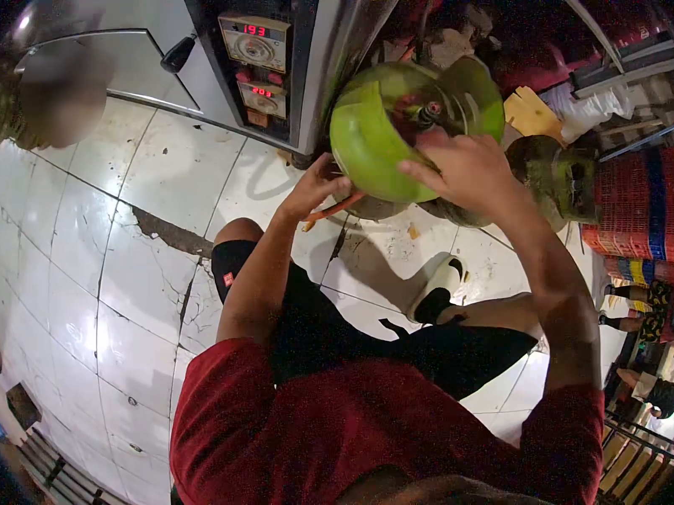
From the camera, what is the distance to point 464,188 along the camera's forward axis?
0.25 metres

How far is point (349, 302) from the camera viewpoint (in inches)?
32.15

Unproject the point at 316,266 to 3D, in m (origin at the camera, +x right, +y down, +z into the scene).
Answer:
(-0.064, 0.045, 0.815)

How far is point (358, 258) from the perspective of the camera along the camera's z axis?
845mm

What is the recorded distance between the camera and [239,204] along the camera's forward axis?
749mm

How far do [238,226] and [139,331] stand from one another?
2.205ft

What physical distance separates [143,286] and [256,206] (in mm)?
508

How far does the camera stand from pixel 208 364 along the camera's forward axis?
0.870ft

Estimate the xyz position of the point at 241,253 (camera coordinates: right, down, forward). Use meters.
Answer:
(-0.199, 0.003, 0.519)

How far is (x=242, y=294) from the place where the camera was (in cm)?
36.9

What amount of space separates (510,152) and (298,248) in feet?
2.17

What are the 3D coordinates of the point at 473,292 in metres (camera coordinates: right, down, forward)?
(0.532, 0.158, 0.912)

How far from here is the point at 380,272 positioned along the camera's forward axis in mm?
856

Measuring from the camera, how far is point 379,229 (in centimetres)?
84.4

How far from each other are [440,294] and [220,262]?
2.202 ft

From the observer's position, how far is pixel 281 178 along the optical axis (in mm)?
779

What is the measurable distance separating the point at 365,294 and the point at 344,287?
0.249ft

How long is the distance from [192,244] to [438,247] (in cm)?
83.5
